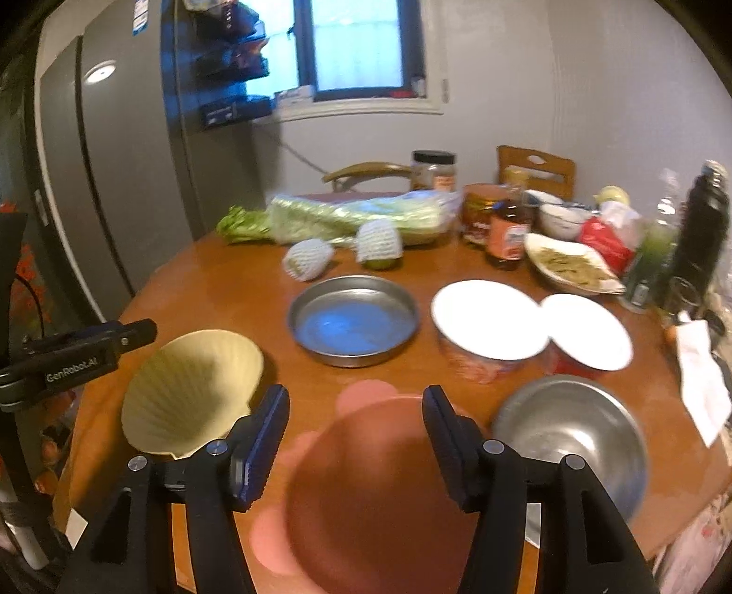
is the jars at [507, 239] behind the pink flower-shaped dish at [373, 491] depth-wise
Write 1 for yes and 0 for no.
1
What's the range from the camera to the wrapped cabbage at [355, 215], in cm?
41.1 cm
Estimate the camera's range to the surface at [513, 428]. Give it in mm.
169 mm
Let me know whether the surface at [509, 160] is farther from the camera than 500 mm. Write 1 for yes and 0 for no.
1
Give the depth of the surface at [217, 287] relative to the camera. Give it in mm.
389 mm
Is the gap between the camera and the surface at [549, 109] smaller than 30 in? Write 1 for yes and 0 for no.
0
